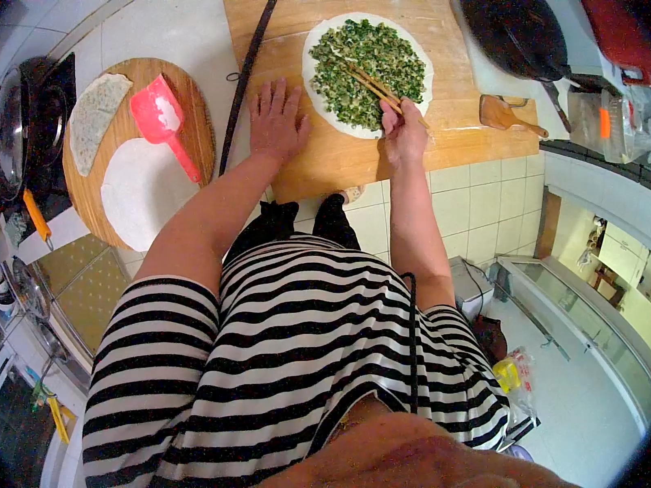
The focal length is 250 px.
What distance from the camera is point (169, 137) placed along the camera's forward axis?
37.4 centimetres

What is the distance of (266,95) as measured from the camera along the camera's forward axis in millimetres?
372

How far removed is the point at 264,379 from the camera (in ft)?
0.461

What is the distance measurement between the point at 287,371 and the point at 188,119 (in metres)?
0.451

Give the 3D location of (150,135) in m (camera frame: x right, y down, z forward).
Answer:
(-0.336, -0.208, 0.361)

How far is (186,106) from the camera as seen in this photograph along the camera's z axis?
1.198 feet

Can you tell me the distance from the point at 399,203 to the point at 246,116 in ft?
1.012

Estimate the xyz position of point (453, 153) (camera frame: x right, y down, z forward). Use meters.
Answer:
(0.282, -0.195, 0.472)

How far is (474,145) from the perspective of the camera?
1.527ft

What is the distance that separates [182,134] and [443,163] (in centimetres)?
53.5

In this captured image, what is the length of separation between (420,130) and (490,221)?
4.769 ft

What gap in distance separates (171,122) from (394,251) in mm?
473

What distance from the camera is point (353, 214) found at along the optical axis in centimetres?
104.9

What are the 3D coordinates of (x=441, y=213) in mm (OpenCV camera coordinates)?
(689, -175, 1373)

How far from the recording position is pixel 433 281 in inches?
14.62

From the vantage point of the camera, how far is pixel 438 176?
1.254 m

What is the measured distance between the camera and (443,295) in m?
0.366
